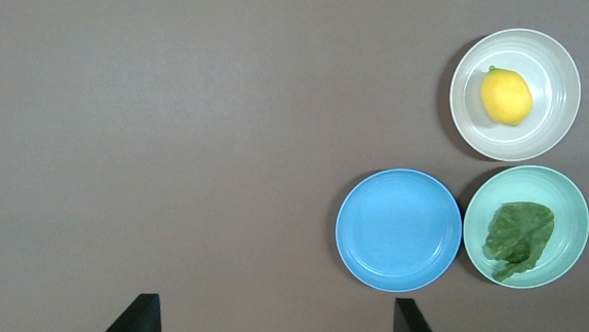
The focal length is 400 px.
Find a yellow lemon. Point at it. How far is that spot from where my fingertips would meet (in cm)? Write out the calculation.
Where the fingertips would meet: at (277, 317), depth ≈ 16.4 cm
Yellow lemon: at (506, 95), depth ≈ 56.2 cm
Ahead = object depth - fingertip depth = 56.2 - 16.4 = 39.8 cm
Right of the fingertips ≈ 30.0 cm
Down from the fingertips ≈ -16.4 cm
Straight-line distance = √(ahead² + right² + down²) = √(39.8² + 30.0² + (-16.4)²) = 52.5 cm
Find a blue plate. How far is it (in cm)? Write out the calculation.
Position in the image: (398, 221)
Opposite edges: (354, 275), (443, 186)
Apparent size = √((443 - 354)² + (275 - 186)²) = 126 px
True size ≈ 19.9 cm
Depth = focal length · true size / apparent size = 400 · 19.9 / 126 = 63.2 cm
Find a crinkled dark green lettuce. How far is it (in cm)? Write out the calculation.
Position in the image: (521, 226)
Opposite edges: (496, 278), (534, 203)
Apparent size = √((534 - 496)² + (278 - 203)²) = 84 px
True size ≈ 13.4 cm
Depth = focal length · true size / apparent size = 400 · 13.4 / 84 = 63.8 cm
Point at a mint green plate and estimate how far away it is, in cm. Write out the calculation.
Position in the image: (542, 185)
Opposite edges: (526, 166), (526, 288)
Apparent size = 288 - 166 = 122 px
True size ≈ 19.5 cm
Depth = focal length · true size / apparent size = 400 · 19.5 / 122 = 63.9 cm
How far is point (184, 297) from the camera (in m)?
0.663
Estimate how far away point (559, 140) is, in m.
0.624
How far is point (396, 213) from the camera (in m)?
0.636
